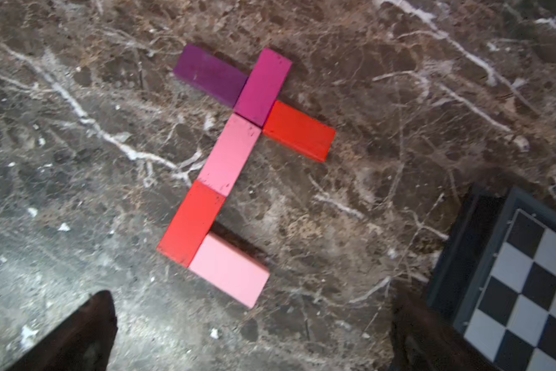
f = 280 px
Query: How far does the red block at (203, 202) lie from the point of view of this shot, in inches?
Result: About 9.1 in.
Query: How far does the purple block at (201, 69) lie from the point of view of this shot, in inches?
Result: About 9.5 in.
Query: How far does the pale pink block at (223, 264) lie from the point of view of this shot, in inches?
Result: About 8.9 in.
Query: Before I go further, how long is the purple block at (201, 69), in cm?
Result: About 5.9 cm.
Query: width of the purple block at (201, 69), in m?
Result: About 0.030 m.
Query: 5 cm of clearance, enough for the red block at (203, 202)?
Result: Yep.
